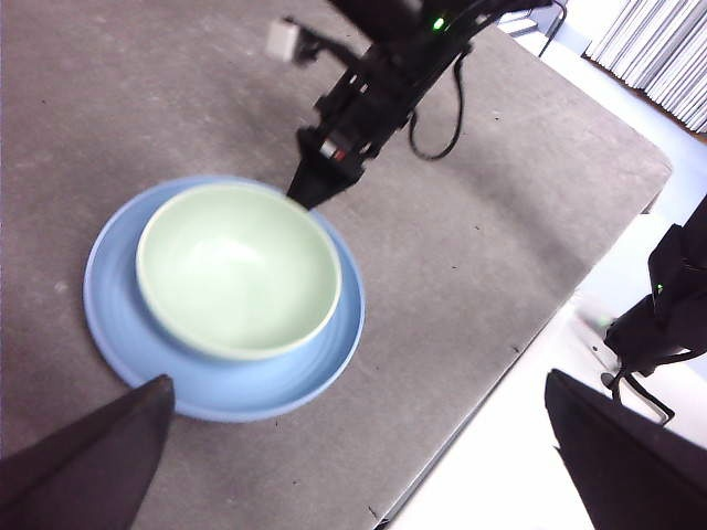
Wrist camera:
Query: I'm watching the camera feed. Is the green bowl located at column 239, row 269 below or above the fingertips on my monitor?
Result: Above.
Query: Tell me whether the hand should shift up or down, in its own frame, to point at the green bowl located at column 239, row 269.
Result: Down.
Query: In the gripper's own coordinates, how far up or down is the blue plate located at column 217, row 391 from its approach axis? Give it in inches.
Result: Down 5.5 in.
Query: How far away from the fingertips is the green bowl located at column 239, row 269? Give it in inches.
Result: Around 12.2 in.
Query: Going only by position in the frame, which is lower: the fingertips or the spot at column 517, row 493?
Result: The spot at column 517, row 493.
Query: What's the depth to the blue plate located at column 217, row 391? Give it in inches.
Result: Around 14.1 in.
